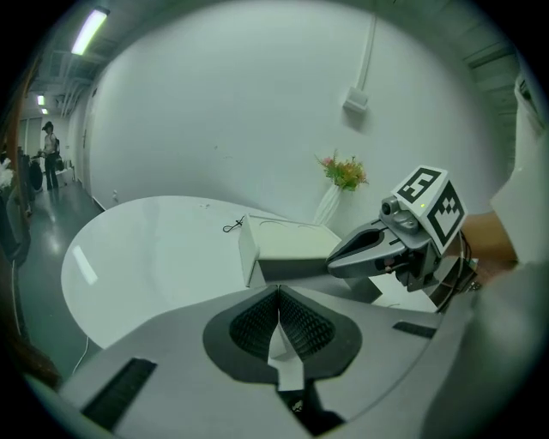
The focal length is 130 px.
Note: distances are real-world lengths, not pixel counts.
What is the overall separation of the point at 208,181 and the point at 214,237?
1.290ft

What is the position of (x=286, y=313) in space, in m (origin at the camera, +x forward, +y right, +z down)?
(0.089, 0.008, 0.073)

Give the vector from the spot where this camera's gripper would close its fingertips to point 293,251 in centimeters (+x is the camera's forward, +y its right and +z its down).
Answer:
(14.0, 2.6, 0.9)

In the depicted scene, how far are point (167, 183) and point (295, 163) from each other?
2.375 feet

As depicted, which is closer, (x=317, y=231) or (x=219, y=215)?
(x=317, y=231)

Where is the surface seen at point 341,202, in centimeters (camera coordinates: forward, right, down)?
(53.0, 28.5, -7.6)

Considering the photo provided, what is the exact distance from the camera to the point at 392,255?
0.11 metres

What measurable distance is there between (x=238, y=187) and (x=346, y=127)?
0.53 m

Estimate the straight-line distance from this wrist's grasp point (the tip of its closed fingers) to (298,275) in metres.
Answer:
0.18

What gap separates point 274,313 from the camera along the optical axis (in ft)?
0.31

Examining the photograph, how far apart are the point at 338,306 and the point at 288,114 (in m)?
0.61

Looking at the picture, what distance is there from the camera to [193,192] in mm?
609

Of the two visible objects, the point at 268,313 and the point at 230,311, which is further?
the point at 268,313

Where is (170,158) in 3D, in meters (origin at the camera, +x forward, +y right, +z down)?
(0.560, -0.590, -0.345)

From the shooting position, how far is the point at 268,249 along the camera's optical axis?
228 millimetres

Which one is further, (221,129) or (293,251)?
(221,129)

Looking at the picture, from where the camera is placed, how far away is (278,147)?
488mm

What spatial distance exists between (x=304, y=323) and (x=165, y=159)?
0.92 m

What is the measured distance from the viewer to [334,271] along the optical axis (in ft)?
0.50

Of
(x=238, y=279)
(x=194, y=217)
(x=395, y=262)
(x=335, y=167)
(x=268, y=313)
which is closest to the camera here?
(x=268, y=313)

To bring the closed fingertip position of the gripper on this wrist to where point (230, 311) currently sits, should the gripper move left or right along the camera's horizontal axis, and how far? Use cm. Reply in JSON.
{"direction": "left", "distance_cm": 3.5}

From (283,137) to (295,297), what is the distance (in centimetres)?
55.0

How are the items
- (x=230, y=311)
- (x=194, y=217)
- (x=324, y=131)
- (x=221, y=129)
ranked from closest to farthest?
(x=230, y=311) → (x=194, y=217) → (x=324, y=131) → (x=221, y=129)

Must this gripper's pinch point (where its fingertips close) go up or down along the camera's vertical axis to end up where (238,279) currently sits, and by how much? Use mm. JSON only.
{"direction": "down", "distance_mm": 62}

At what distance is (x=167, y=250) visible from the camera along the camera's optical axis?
0.22 meters

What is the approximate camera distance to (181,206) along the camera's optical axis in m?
0.38

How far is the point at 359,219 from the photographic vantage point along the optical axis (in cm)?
54.2
